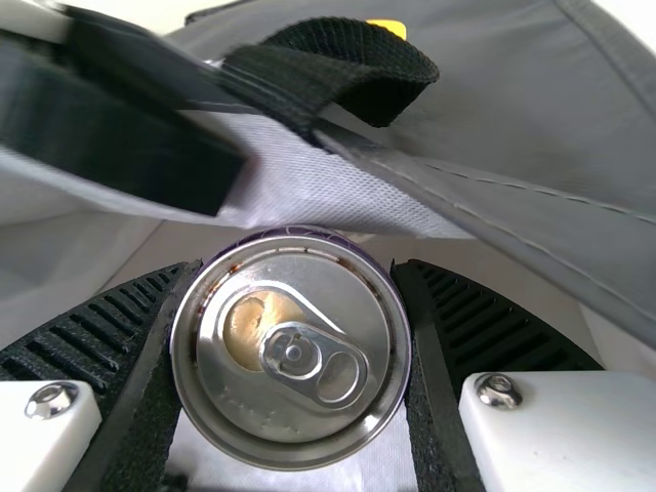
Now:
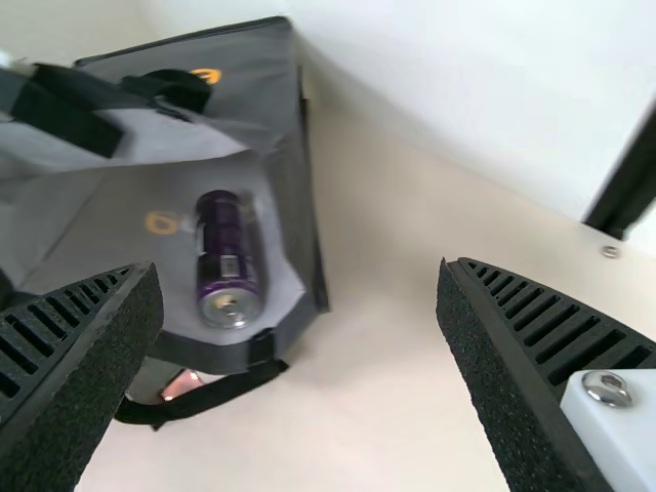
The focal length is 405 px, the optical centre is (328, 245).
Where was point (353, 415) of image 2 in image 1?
out of view
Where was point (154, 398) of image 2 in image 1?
out of view
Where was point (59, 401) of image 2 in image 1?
on the gripper
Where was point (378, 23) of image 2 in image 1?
out of view
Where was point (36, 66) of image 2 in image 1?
[58, 16]
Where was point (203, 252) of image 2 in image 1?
hidden
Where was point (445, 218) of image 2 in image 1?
out of view
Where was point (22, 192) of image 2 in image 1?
[72, 246]
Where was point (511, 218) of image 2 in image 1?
out of view
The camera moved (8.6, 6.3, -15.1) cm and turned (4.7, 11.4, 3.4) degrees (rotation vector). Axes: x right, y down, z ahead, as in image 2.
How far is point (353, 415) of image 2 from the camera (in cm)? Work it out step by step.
Same point in image 1: out of view, so can't triangulate
Depth by eye ≈ 35.3 cm
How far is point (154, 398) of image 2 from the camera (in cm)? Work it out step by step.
Same point in image 1: out of view, so can't triangulate
Depth by eye ≈ 38.8 cm
